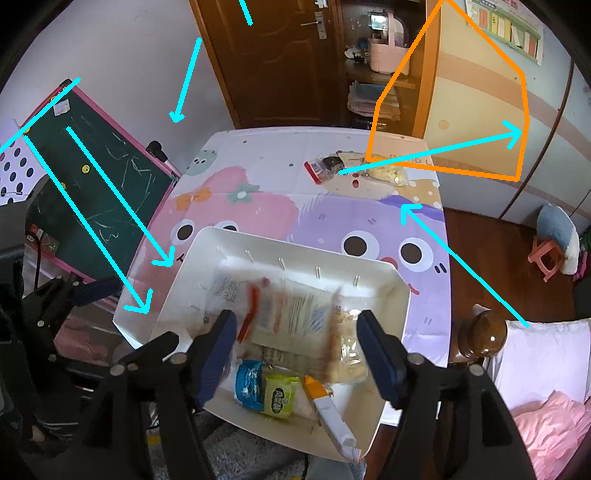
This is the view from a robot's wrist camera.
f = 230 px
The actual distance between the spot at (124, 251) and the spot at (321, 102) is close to 142.0 centimeters.
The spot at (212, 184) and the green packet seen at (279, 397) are 47.8 centimeters apart.
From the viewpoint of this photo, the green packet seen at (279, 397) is 25.2 centimeters away.
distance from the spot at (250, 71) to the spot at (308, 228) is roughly 143.1 centimeters
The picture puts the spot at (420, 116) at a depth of 68.9 centimeters.
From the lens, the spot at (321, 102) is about 126.5 centimeters away.
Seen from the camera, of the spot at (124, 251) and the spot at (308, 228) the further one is the spot at (124, 251).
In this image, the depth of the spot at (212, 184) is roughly 51.0 centimeters.
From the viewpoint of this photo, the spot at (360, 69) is 74.1 centimeters away.
